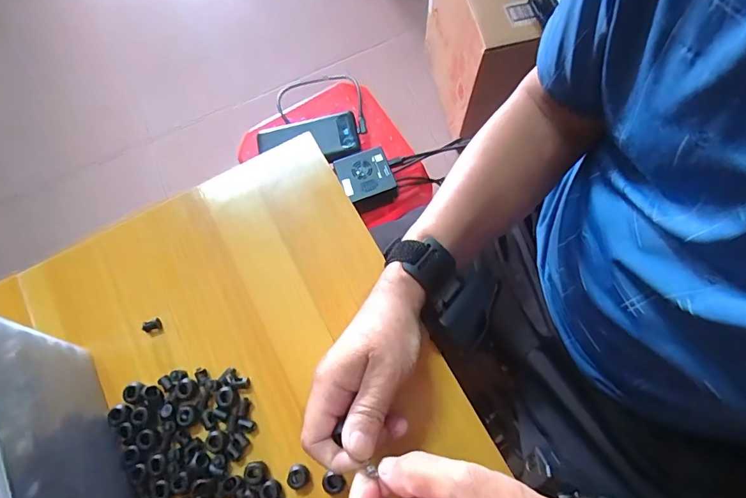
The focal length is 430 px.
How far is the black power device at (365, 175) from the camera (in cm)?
64.8
